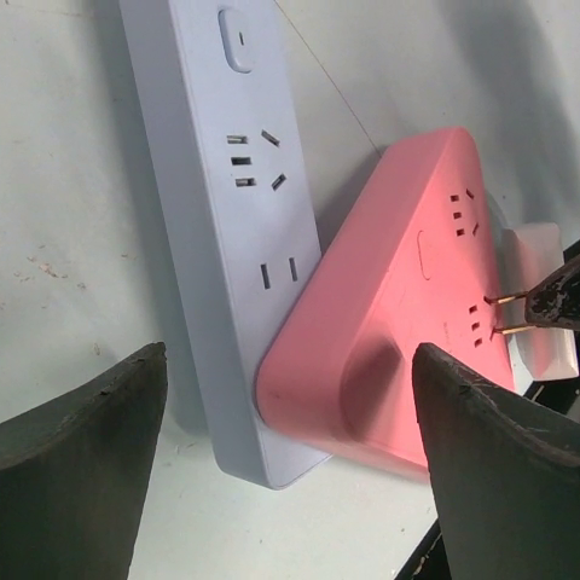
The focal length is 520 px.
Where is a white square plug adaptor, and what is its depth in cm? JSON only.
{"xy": [207, 54], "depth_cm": 14.8}
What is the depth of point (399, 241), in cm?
16.1
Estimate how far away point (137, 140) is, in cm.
17.3
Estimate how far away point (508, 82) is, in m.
0.26
